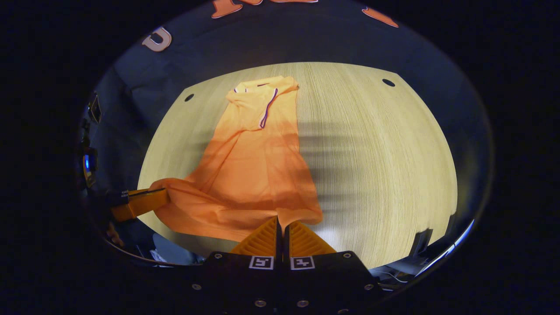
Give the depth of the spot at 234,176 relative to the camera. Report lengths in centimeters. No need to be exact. 25
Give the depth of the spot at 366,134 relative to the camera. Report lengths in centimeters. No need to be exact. 25
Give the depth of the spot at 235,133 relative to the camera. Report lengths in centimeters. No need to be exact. 29
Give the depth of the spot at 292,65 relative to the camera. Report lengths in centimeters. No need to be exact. 44
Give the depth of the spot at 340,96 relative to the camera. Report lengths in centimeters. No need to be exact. 31
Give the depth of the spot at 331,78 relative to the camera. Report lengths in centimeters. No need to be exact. 36
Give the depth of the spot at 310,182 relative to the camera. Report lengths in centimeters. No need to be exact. 23
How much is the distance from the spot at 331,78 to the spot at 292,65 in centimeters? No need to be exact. 20
